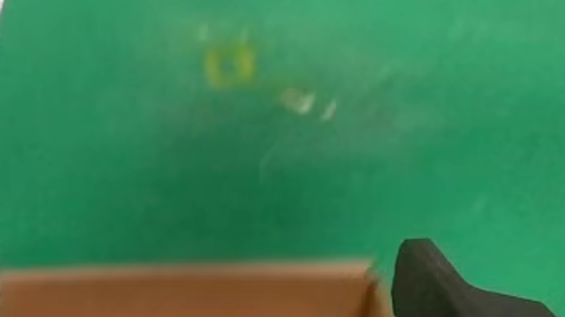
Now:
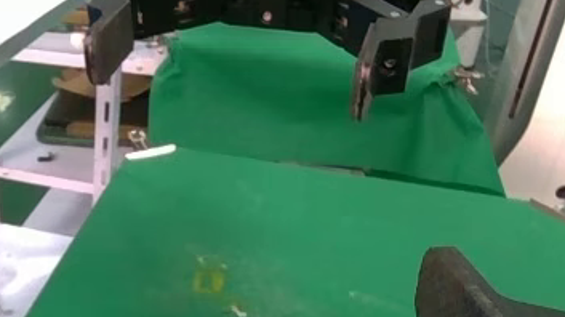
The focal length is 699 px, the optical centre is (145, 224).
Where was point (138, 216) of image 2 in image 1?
out of view
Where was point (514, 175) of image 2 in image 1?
out of view
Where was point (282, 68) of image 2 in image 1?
out of view
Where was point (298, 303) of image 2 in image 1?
[384, 64]
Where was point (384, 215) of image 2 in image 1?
out of view
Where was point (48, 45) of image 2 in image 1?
out of view
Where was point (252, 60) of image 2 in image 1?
out of view
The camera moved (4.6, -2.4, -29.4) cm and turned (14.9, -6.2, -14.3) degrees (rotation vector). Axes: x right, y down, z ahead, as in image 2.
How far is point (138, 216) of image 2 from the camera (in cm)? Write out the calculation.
Match in image 1: out of view, so can't triangulate
Estimated depth ~ 83.5 cm
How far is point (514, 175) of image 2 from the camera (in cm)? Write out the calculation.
Match in image 1: out of view, so can't triangulate
Estimated depth ~ 187.9 cm
